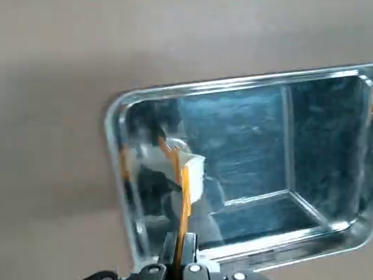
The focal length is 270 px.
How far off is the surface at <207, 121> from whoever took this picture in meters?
Roughly 0.250 metres
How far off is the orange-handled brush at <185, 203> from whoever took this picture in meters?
Roughly 0.177 metres
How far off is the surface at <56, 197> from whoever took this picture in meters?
Roughly 0.249 metres
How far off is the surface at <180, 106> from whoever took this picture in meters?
Roughly 0.241 metres
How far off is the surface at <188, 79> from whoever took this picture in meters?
Roughly 0.238 metres
